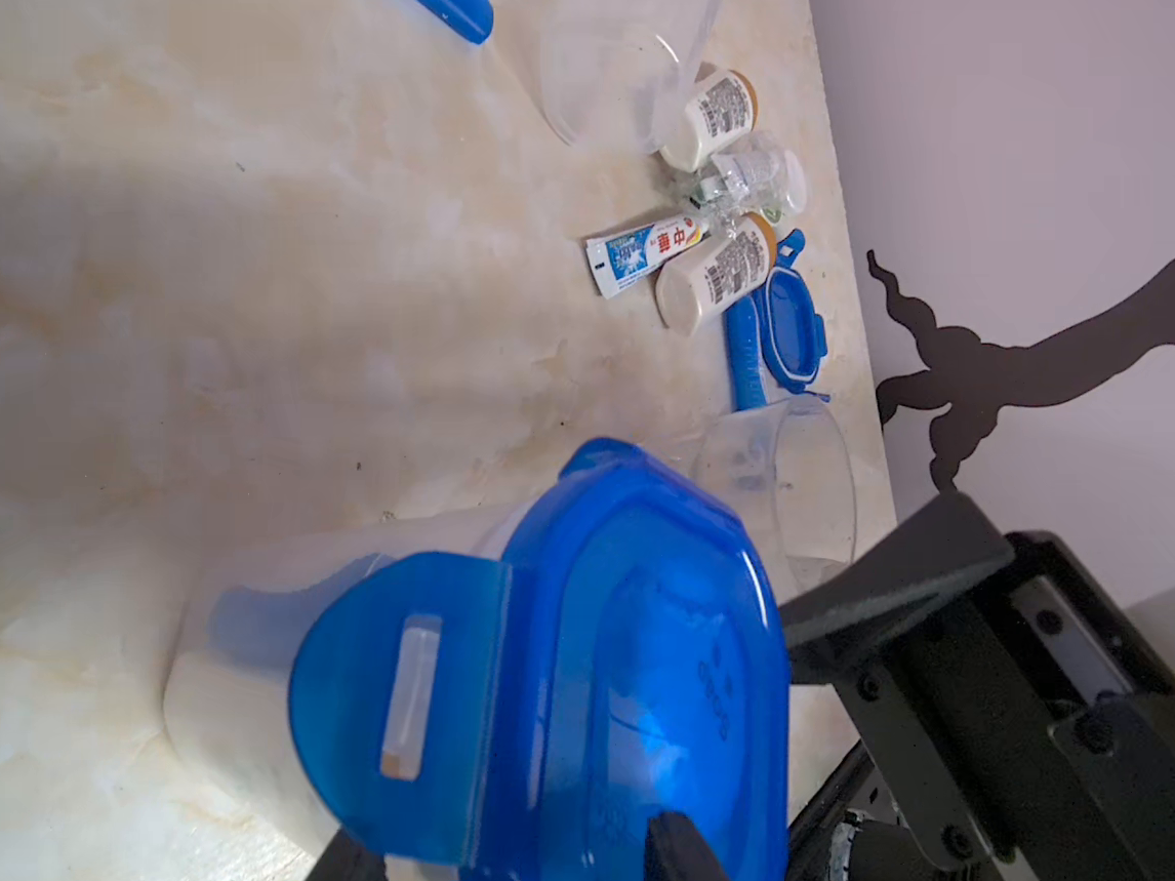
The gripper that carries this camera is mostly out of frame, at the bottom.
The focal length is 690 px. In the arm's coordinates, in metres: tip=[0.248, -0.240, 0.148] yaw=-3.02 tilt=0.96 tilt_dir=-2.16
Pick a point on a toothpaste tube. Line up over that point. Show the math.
Toothpaste tube: pixel (631, 252)
Spot straight below the gripper: (507, 857)
Gap right in the image ≈ 0.205 m
Gap up in the image ≈ 0.207 m
Image right, in the arm's axes = (cos(yaw), sin(yaw)) = (cos(-3.02), sin(-3.02)) = (-0.993, -0.121)
Image up, in the arm's axes = (-sin(yaw), cos(yaw)) = (0.121, -0.993)
Move = gap right · image right + gap up · image up = 0.205 · (-0.993, -0.121) + 0.207 · (0.121, -0.993) = (-0.179, -0.230) m
Goal = tip + move = (0.248, -0.240) + (-0.179, -0.230) = (0.069, -0.470) m
Distance to move = √((-0.179)² + (-0.230)²) = 0.291 m
Already lined up (within 0.02 m)? 0.291 ≥ 0.02, so no
